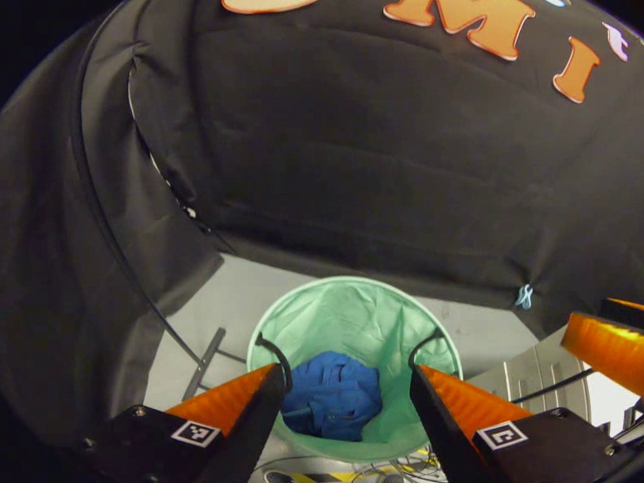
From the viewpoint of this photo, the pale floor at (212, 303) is 93.3cm away.
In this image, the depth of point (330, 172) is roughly 75.6cm.
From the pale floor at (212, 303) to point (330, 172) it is 68.3cm.
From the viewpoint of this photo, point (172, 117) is 64.4cm away.
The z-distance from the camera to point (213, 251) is 102.7cm.
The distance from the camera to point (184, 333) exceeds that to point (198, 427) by 74.8cm.
